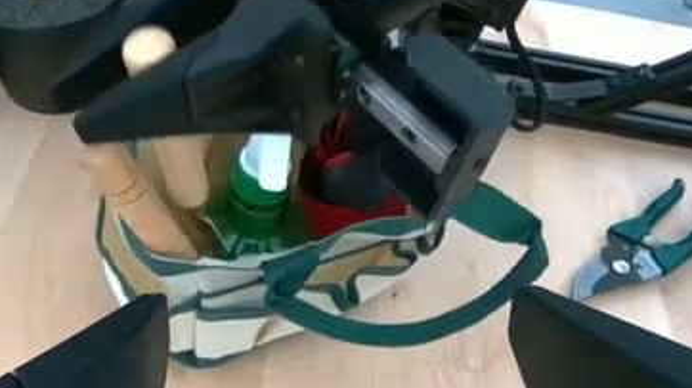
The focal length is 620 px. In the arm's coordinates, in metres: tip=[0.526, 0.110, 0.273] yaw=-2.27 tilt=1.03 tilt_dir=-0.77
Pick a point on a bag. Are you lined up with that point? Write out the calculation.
Bag: at (234, 297)
Spot straight below the gripper: below the image
Offset right in the image ≈ -0.013 m
Offset up in the image ≈ 0.076 m
Image right, in the arm's axes = (cos(yaw), sin(yaw)) = (cos(-2.27), sin(-2.27)) = (-0.644, -0.765)
Image up, in the arm's axes = (-sin(yaw), cos(yaw)) = (0.765, -0.644)
Move = offset right × image right + offset up × image up = -0.013 × (-0.644, -0.765) + 0.076 × (0.765, -0.644) = (0.067, -0.039) m
Goal = tip + move = (0.526, 0.110) + (0.067, -0.039) = (0.593, 0.071) m
Distance to move = √(0.067² + (-0.039)²) = 0.078 m
Lined up (within 0.02 m)? 0.078 ≥ 0.02, so no
